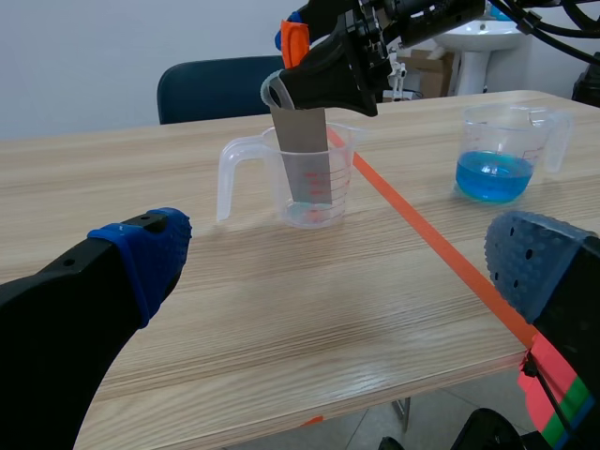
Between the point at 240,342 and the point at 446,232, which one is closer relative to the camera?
the point at 240,342

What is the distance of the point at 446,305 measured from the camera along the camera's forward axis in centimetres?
28.0

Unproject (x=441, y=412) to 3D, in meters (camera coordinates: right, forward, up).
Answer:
(0.355, 0.941, -0.467)

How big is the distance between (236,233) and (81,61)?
944mm

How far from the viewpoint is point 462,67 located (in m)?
2.377

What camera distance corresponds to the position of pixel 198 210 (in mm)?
407

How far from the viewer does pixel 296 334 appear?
26.0 centimetres

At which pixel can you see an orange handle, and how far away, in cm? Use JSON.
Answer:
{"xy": [293, 39], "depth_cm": 32.4}

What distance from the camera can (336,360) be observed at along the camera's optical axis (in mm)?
240

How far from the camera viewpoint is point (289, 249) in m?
0.343

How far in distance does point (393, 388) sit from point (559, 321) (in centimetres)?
15.6

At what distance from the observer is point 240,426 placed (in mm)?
205

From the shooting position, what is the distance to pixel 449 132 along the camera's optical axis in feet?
1.992

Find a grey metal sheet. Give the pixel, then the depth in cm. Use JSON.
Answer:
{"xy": [300, 155], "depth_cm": 30.4}

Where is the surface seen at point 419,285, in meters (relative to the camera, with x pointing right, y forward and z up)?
(0.094, 0.299, -0.044)

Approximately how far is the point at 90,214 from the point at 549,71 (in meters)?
2.797

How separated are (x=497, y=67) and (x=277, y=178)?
8.643ft

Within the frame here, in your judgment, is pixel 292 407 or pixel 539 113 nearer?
pixel 292 407

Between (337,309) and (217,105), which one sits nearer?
(337,309)

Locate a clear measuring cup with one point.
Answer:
[313, 178]
